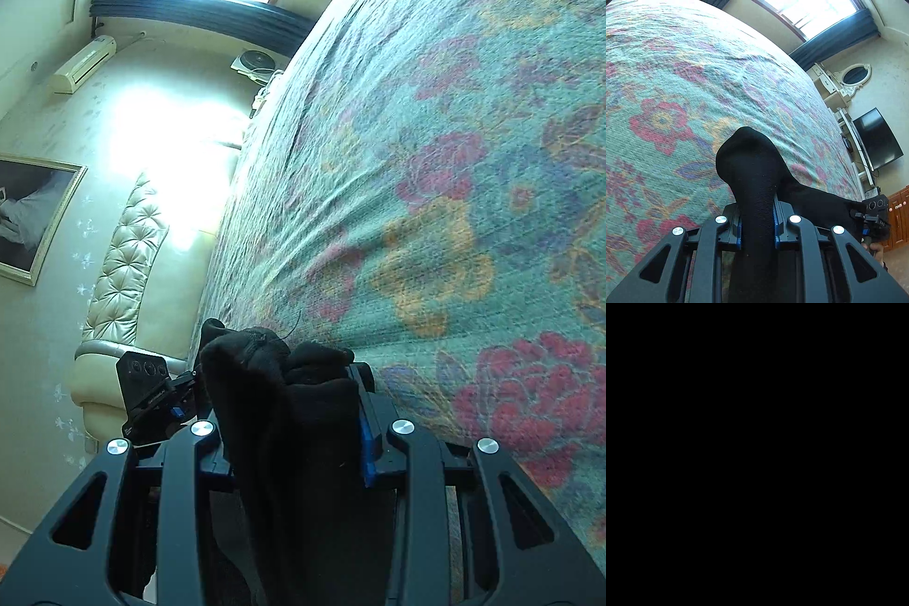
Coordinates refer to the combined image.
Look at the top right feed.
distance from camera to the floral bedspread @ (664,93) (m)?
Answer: 0.140
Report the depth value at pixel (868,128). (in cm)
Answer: 161.6
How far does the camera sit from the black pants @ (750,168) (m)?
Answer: 0.115
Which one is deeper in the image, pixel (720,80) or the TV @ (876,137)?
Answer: TV @ (876,137)
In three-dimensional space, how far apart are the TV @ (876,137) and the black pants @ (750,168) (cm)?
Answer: 216.5
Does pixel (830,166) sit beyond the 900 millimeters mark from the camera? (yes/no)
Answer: no
